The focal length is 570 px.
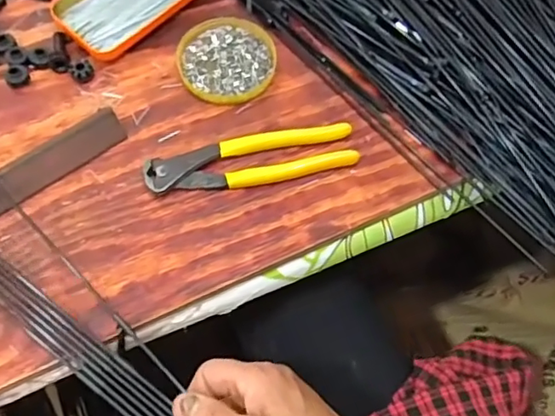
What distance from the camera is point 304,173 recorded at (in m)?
0.454

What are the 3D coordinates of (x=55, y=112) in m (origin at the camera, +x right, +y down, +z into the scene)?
(-0.183, -0.079, 0.471)

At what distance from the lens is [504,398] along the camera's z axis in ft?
1.586

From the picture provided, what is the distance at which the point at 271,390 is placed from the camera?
1.151 ft

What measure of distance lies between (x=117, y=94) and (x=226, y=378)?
10.02 inches

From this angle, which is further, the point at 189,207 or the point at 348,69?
the point at 348,69

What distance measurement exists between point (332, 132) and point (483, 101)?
12.7 cm

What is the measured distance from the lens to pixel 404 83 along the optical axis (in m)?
0.485

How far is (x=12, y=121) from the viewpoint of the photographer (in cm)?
46.7

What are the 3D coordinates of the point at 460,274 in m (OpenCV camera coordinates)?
(0.394, 0.142, 1.236)

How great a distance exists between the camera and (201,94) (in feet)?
1.580

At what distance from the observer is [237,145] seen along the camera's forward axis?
1.485ft

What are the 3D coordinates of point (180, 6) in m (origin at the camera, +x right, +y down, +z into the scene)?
(-0.088, -0.183, 0.521)

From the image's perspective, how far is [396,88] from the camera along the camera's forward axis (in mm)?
486

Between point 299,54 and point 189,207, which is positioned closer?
point 189,207

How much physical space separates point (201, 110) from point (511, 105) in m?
0.256

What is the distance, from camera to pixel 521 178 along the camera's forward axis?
45.6 cm

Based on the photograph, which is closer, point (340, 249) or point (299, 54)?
point (340, 249)

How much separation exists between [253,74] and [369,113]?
10.5cm

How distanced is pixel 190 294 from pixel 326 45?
252mm

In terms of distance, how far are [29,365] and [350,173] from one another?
27.1 centimetres
